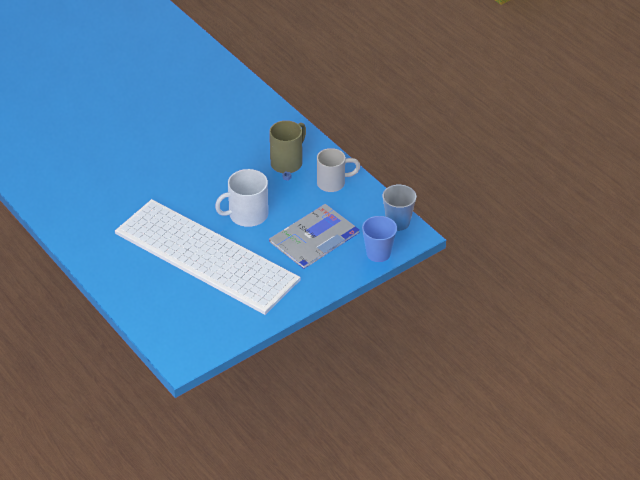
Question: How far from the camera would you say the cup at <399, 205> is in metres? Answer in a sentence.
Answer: The camera is 3.61 m from the cup at <399, 205>.

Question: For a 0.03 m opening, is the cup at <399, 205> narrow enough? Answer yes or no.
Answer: No.

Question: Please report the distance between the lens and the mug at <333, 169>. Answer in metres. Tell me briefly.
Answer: 3.64 m or so.

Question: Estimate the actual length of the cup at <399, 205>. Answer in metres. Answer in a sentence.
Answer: I'd say 0.10 m.

